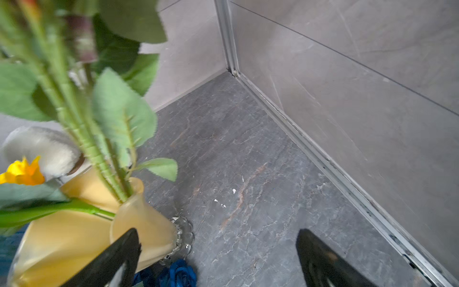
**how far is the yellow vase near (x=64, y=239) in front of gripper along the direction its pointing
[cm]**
About 5.7 cm.

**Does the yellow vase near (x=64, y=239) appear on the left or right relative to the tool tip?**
I'd say left.

